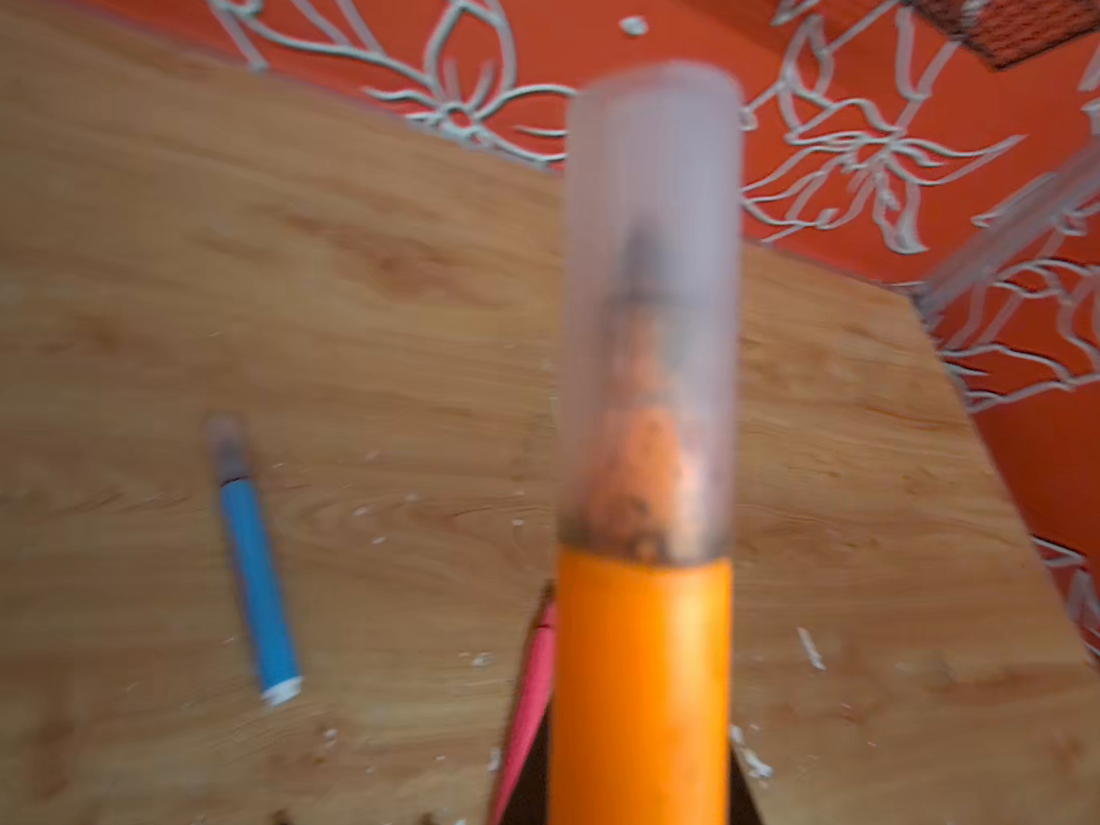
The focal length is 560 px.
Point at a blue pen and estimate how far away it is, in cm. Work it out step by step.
Position in the image: (242, 512)
Endpoints: (220, 415), (285, 701)
Apparent span = sqrt((285 - 220)^2 + (701 - 415)^2) = 293 px
Real span ≈ 14.1 cm
Distance = focal length * real span / apparent span = 560 * 14.1 / 293 = 26.9 cm
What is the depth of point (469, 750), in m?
0.273
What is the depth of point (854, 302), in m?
0.702
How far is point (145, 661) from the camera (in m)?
0.236
